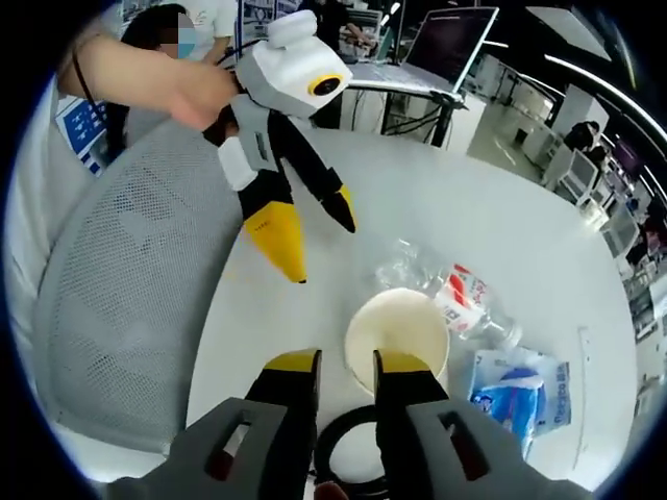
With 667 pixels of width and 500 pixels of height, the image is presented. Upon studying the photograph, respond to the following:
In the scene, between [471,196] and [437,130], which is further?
[437,130]

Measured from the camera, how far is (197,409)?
0.136 metres

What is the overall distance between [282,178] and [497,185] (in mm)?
481

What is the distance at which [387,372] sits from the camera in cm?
8.6

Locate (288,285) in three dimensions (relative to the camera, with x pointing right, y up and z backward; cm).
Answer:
(-5.9, -3.4, -22.6)

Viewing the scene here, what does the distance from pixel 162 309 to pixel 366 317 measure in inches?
7.97

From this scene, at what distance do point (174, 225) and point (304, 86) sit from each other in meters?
0.188

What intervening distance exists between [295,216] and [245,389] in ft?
0.536

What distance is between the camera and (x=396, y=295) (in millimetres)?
143

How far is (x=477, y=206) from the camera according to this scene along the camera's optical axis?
335 millimetres

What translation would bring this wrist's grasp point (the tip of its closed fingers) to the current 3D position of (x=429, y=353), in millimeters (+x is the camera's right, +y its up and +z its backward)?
(46, -12, -2)

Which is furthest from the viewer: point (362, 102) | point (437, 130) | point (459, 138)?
point (459, 138)

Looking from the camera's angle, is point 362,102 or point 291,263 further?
point 362,102

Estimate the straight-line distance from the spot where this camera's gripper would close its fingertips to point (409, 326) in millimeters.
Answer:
42

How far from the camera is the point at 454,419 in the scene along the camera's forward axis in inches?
1.89

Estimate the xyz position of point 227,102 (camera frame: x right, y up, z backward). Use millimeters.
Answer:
(-81, 106, -110)

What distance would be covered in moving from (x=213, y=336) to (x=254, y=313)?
0.054 m

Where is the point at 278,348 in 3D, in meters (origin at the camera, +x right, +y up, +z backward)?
(-0.062, -0.089, -0.187)

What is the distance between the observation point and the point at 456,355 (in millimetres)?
192

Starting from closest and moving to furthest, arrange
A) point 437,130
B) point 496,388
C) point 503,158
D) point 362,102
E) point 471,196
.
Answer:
point 496,388, point 471,196, point 437,130, point 362,102, point 503,158

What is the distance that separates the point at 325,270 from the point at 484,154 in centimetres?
300.8

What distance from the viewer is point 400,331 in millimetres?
152

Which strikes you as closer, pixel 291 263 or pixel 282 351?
pixel 291 263

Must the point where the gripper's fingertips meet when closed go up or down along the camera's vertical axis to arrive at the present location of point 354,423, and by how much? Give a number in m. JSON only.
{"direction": "down", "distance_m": 0.085}

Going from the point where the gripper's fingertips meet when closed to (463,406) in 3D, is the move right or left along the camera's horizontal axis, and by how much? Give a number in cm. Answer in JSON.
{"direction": "right", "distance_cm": 2.8}

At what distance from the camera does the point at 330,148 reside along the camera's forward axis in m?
0.394

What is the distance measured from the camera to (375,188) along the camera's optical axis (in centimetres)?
33.0
